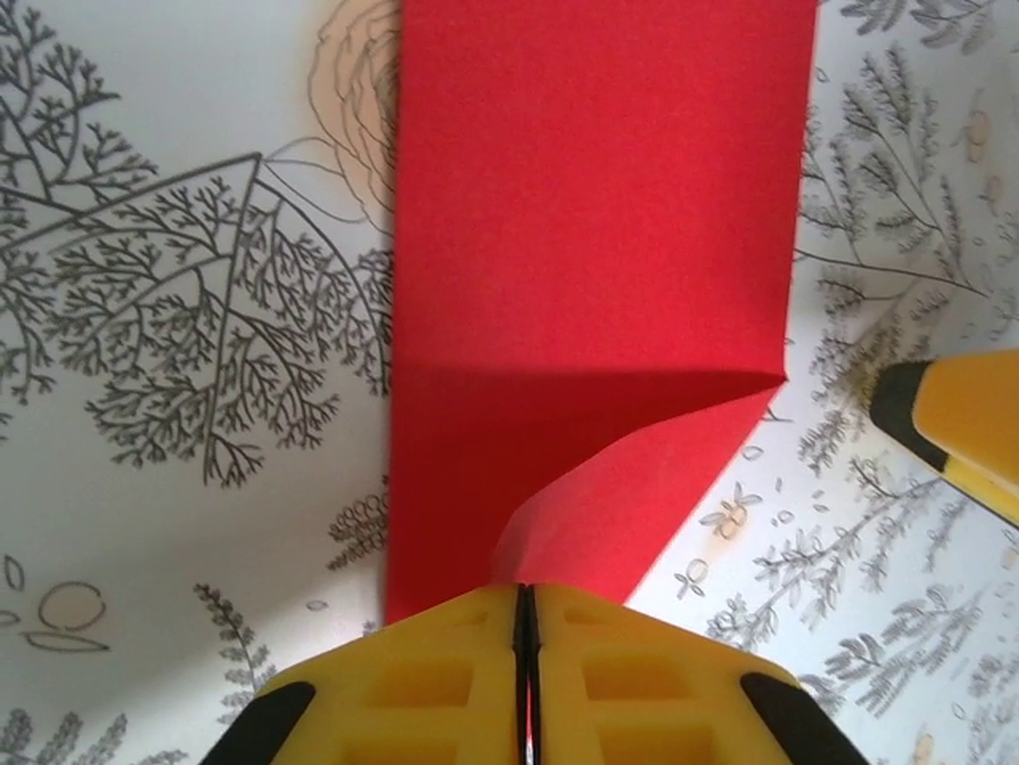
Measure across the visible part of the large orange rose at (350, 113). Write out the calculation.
Physical size ≈ 1.2 cm
Edge pixels: (316, 113), (396, 115)
Apparent size = √((396 − 316)² + (115 − 113)²) = 80 px
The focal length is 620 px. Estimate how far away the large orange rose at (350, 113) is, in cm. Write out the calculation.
Distance = focal length × physical size / apparent size = 620 × 1.2 / 80 = 9.3 cm
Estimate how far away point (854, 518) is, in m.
0.172
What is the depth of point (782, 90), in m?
0.133
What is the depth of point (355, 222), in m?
0.096
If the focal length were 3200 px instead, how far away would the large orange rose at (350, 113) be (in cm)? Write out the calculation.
Distance = focal length × physical size / apparent size = 3200 × 1.2 / 80 = 48.0 cm
